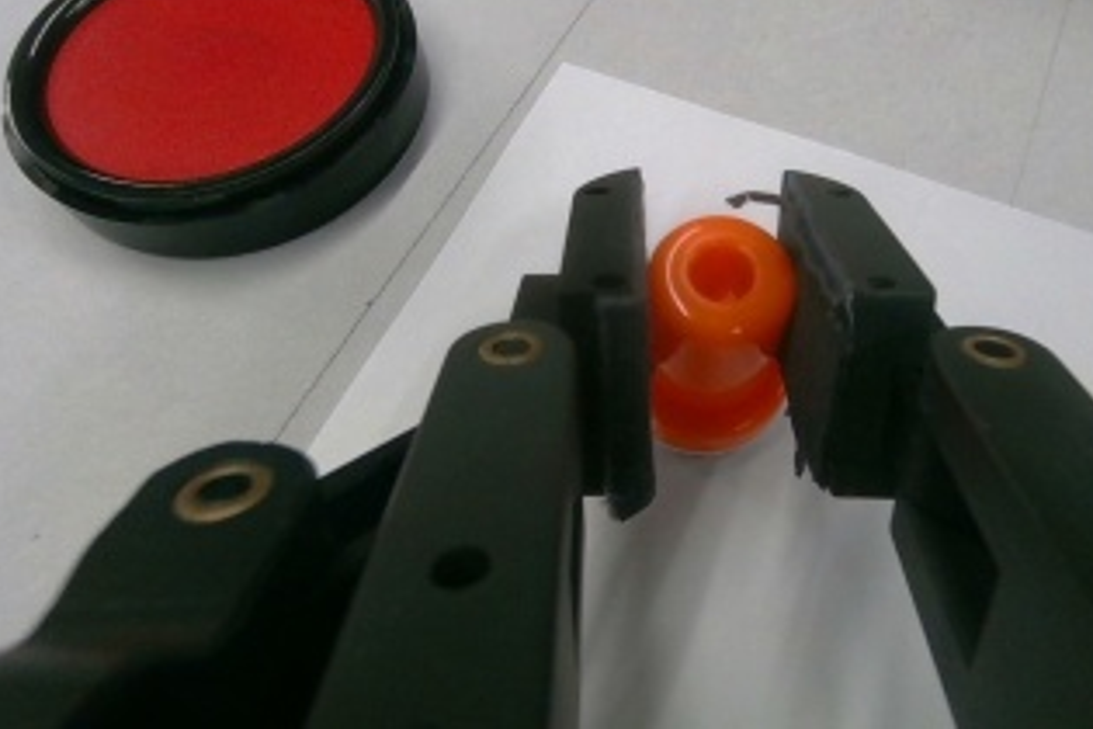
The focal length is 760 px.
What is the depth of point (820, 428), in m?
0.084
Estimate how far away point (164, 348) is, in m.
0.118
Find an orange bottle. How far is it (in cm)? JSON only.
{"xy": [723, 286], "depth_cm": 10.0}
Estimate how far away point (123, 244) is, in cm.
12.4
